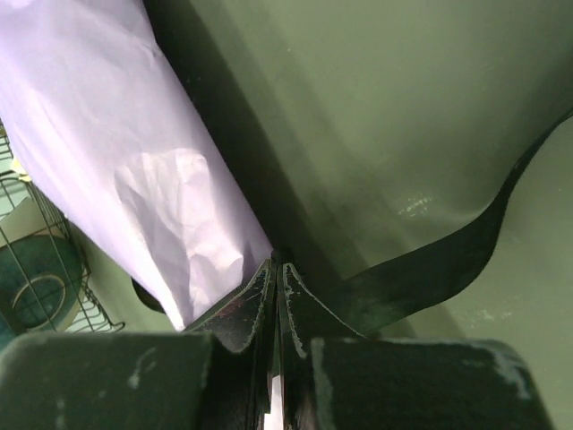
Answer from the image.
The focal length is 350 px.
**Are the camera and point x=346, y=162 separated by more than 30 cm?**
no

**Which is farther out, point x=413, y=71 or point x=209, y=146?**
point x=209, y=146

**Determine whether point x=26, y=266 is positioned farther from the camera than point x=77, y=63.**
yes

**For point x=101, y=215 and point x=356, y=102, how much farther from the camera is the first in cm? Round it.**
about 4 cm

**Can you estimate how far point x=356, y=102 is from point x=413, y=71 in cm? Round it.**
about 3 cm

